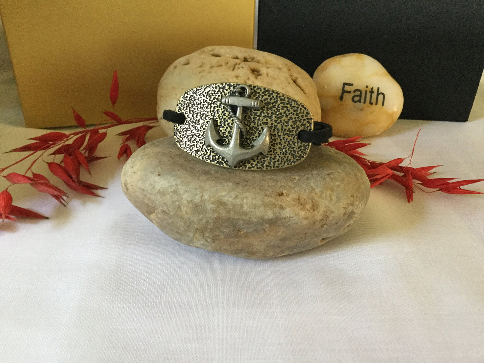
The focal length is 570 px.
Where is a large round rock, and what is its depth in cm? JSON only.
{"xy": [245, 201], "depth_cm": 17.0}
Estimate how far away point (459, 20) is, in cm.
27.6
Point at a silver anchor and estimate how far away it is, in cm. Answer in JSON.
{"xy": [234, 143], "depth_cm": 17.6}
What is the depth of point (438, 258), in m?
0.183
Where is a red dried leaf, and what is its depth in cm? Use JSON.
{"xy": [32, 147], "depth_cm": 22.2}
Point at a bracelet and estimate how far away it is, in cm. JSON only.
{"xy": [245, 126], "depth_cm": 17.8}
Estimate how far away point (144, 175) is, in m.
0.182
